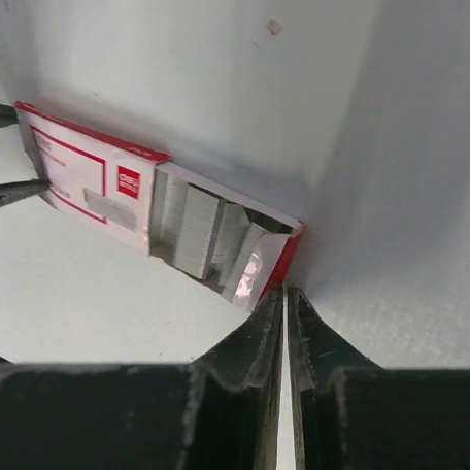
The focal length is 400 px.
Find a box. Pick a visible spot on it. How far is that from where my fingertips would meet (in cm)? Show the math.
Where the fingertips would meet: at (284, 295), depth ≈ 14.9 cm
Box: at (234, 244), depth ≈ 13.7 cm
Forward = object depth - fingertip depth = 13.7 - 14.9 = -1.2 cm
Right of the fingertips ≈ -1.7 cm
Down from the fingertips ≈ -1.9 cm
Distance = √(forward² + right² + down²) = √((-1.2)² + (-1.7)² + (-1.9)²) = 2.8 cm
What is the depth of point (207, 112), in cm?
12.7
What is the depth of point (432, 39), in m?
0.096
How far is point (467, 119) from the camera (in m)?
0.100
